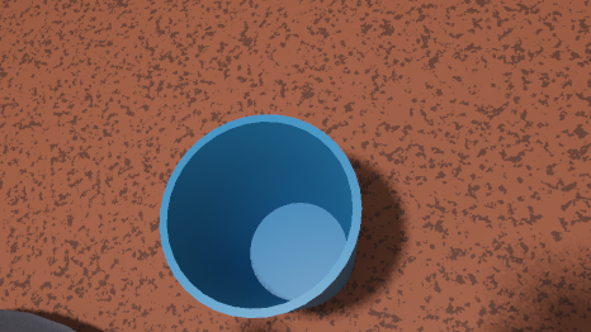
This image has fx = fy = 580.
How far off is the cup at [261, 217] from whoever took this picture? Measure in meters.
Looks like 0.277 m.
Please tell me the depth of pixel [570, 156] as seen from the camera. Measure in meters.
I'd estimate 0.264 m.
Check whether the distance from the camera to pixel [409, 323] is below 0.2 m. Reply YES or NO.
NO
